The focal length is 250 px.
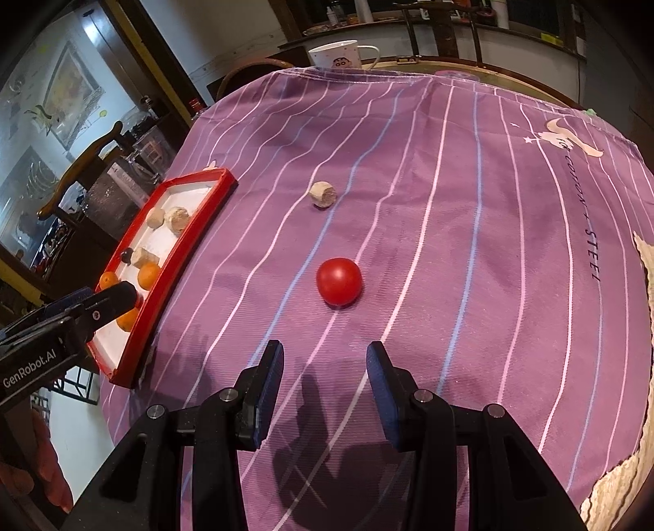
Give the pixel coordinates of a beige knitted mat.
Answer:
(629,469)

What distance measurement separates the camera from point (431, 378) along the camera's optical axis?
0.133 metres

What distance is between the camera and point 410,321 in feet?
0.509

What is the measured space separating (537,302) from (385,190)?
0.161 m

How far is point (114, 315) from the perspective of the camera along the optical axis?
0.360 feet

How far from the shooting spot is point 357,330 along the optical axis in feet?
0.538

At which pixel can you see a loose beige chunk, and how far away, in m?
[323, 195], 0.217 m

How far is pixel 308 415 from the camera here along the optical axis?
14.5cm

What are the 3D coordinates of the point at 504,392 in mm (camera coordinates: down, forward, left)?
(67, 113, -110)

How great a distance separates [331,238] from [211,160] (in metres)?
0.327

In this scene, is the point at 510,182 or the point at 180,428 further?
the point at 510,182

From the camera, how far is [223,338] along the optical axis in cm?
19.6

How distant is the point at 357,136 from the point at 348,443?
12.70 inches

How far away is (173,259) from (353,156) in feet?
0.749

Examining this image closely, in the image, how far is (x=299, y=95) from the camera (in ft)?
1.325

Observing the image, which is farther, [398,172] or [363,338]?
[398,172]

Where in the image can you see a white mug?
[335, 55]

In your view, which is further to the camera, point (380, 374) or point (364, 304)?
point (364, 304)

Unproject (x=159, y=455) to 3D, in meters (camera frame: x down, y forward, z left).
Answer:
(0.047, 0.045, 0.045)

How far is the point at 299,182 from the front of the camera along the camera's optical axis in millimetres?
261
